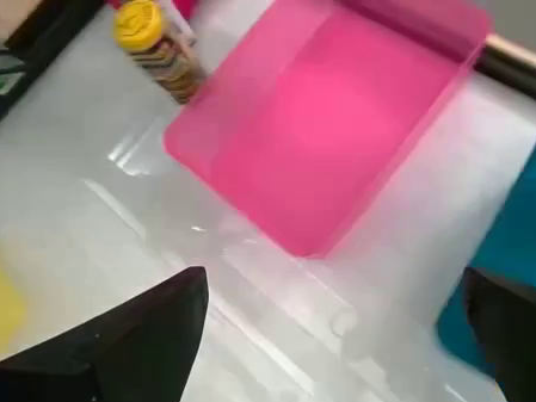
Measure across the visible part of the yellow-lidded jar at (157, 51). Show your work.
Real span ≈ 4.0 cm
Edge pixels: (138, 63), (175, 41)
Span in pixels = √((175 - 138)² + (63 - 41)²) = 43 px
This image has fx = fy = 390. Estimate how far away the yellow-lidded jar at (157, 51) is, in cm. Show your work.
Depth = focal length × real span / span in pixels = 390 × 4.0 / 43 = 36.3 cm
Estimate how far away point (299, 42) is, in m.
0.416
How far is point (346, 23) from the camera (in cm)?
41.6
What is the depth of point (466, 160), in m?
0.350
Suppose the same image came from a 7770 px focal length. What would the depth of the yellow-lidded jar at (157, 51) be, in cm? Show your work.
Depth = focal length × real span / span in pixels = 7770 × 4.0 / 43 = 722.8 cm
